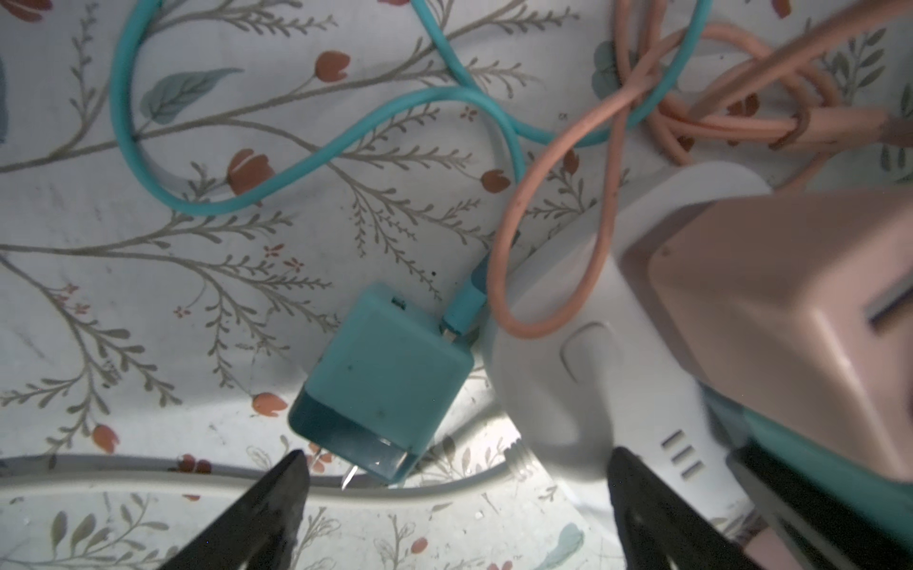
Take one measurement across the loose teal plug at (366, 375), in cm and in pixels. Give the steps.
True span ≈ 3.9 cm
Edge pixels: (325, 350), (441, 422)
Apparent span = √((441 - 325)² + (422 - 350)²) = 137 px
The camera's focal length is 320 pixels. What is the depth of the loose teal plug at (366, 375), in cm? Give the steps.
Depth = focal length · true span / apparent span = 320 · 3.9 / 137 = 9.1 cm
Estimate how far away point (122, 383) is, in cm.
11.1
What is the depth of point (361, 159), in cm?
10.6
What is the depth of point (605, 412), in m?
0.10
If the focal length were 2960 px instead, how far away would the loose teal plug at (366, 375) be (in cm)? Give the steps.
Depth = focal length · true span / apparent span = 2960 · 3.9 / 137 = 84.3 cm
